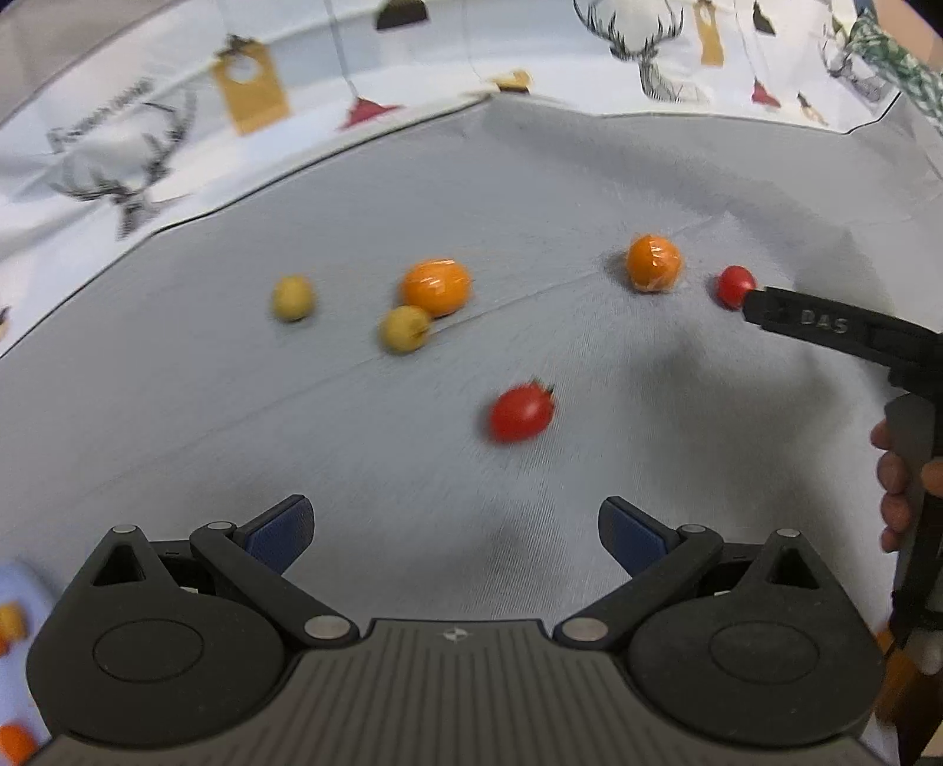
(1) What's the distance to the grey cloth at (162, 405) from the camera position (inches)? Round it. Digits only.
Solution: 9
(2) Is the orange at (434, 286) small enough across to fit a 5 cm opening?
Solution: Yes
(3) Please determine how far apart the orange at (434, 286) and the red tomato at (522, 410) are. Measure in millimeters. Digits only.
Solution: 86
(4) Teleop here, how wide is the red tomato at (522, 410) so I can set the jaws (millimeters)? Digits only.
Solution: 32
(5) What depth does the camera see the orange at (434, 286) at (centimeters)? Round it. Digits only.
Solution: 24
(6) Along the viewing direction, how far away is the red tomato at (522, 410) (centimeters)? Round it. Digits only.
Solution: 21
